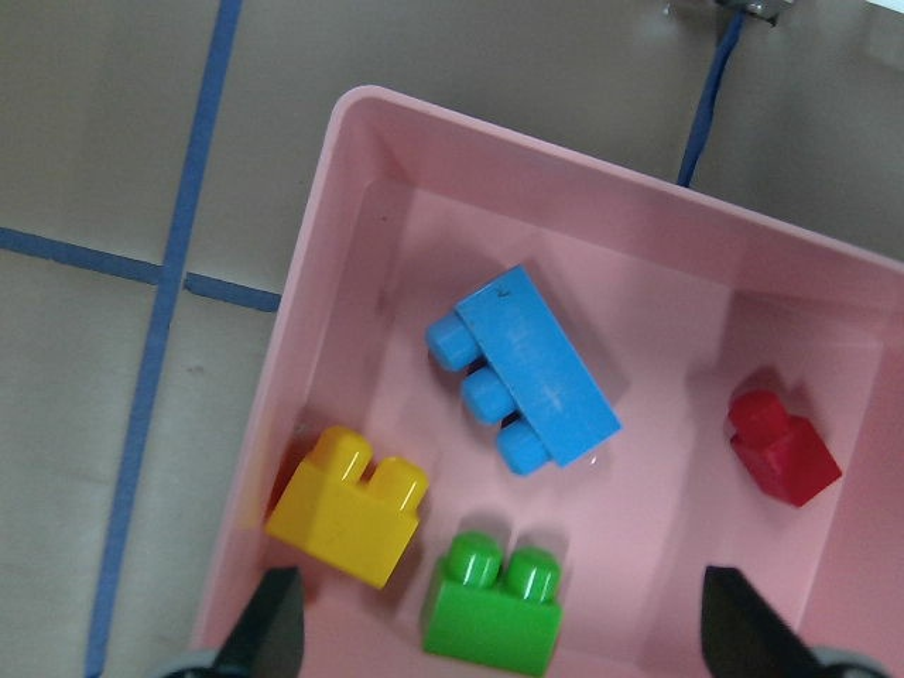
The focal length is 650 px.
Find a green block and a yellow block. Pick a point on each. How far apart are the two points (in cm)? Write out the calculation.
Green block: pixel (488, 617), depth ≈ 31.7 cm
Yellow block: pixel (353, 523), depth ≈ 30.7 cm
Difference across the image ≈ 8.0 cm
Depth difference = 31.7 - 30.7 = 1.0 cm
Straight-line distance = √(difference across the image² + depth difference²) = √(8.0² + 1.0²) = 8.1 cm
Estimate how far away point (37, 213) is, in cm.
31.3
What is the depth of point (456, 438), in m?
0.343
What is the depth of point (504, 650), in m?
0.319
